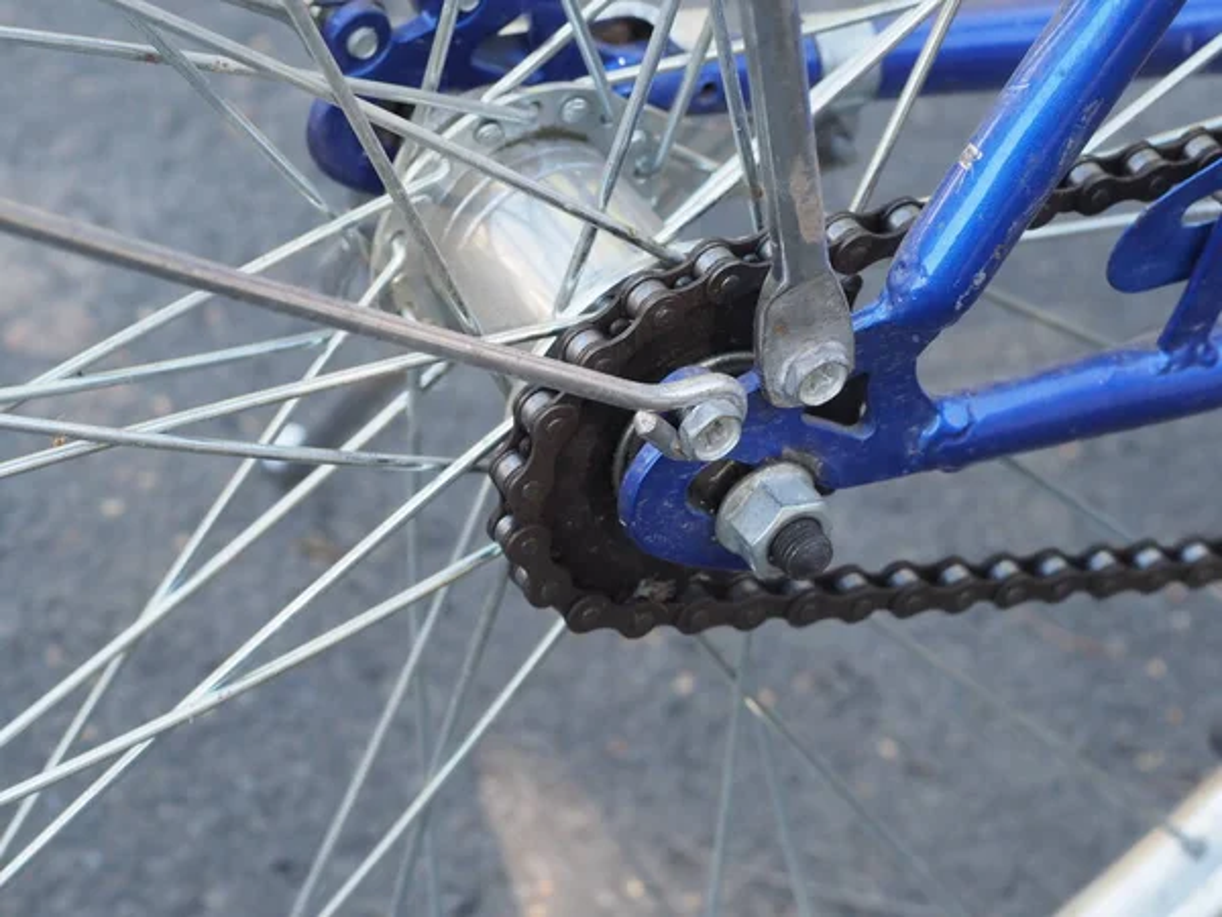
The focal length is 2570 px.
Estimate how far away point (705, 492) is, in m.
0.562
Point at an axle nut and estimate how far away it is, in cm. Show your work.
Position in the image: (776, 522)
Endpoints: (742, 479), (817, 573)
Size in the image = sqrt((817 - 742)**2 + (573 - 479)**2) = 120 px
Actual size ~ 2.6 cm
Distance = focal length * actual size / size in the image = 2570 * 2.6 / 120 = 55.7 cm
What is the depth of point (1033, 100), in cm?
53.4
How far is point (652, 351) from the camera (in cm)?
55.0
